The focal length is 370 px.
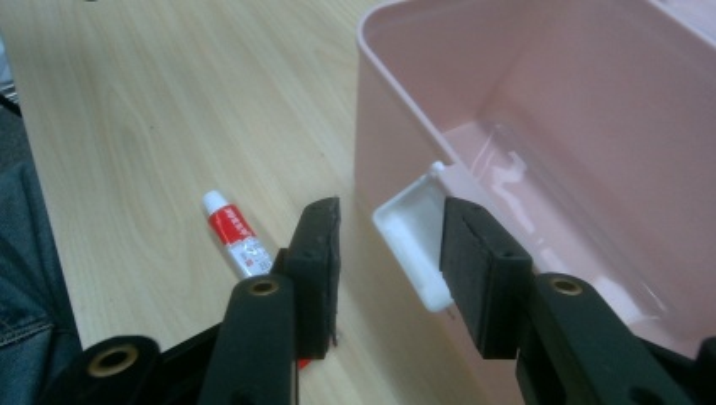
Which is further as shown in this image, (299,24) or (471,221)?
(299,24)

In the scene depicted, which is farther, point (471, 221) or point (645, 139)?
point (645, 139)

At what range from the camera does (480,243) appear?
76mm

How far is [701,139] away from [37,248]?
1.513 feet

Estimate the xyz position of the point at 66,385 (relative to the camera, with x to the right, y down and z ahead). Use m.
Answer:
(-0.037, 0.024, 0.047)

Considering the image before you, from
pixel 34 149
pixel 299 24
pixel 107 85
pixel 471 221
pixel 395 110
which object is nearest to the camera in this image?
pixel 471 221

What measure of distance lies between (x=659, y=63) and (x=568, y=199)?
10.7 cm

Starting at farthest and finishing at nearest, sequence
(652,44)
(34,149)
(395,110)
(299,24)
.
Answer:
(299,24) → (34,149) → (652,44) → (395,110)

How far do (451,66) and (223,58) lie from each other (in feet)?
0.680

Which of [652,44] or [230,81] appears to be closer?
[652,44]

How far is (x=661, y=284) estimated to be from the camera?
0.238 metres

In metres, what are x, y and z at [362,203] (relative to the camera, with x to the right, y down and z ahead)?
(0.003, 0.001, 0.267)

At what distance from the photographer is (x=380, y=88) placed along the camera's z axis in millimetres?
162

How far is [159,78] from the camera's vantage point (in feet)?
1.019

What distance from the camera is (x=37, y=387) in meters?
0.247

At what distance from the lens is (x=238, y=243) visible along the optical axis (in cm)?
22.5

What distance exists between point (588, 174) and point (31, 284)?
42.7 centimetres

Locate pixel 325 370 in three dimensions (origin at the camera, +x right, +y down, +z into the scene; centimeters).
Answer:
(-1.9, 9.7, 21.2)

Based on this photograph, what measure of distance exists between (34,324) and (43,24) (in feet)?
0.868

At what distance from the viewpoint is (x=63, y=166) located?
0.869ft

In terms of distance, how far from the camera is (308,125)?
0.975 ft

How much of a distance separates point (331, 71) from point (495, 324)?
0.297 metres

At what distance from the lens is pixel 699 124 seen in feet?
0.623
